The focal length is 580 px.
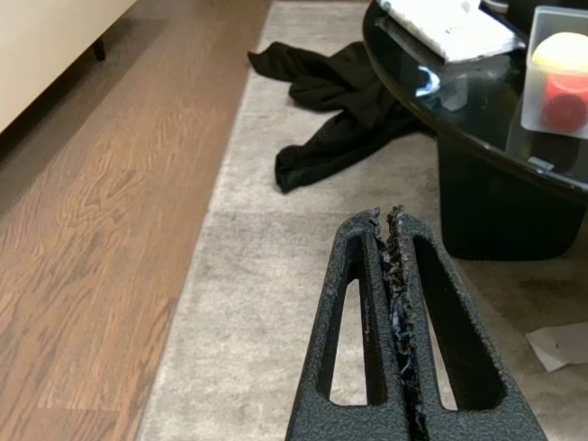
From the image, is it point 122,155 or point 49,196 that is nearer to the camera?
point 49,196

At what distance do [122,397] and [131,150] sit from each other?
2.318 feet

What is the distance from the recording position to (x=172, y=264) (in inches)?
43.60

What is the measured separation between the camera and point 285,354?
3.040 ft

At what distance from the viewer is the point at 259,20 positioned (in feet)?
6.830

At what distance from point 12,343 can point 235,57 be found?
113.6cm

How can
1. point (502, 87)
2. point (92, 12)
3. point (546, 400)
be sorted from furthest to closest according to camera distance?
point (92, 12) → point (546, 400) → point (502, 87)

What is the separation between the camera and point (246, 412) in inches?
33.26

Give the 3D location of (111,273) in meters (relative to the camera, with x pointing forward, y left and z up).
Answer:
(1.097, 0.331, -0.095)

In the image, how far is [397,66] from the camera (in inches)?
29.62

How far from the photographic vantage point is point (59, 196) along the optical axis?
128.9 cm

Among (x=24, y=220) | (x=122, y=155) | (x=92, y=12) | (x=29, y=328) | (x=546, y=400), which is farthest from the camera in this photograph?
(x=92, y=12)

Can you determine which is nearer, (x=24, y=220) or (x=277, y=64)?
(x=24, y=220)

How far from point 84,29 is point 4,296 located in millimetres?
837

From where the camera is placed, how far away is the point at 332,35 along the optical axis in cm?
194.5

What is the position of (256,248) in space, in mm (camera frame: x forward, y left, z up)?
(1129, 70, -53)

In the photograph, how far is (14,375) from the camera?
922 millimetres

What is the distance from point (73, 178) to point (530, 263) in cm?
97.6

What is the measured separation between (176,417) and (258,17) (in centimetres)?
159.2

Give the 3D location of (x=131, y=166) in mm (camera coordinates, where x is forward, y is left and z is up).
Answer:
(1378, 366, 124)

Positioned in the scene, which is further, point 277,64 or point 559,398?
point 277,64

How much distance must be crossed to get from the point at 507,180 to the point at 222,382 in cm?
55.5

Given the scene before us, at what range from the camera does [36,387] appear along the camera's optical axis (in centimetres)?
90.4
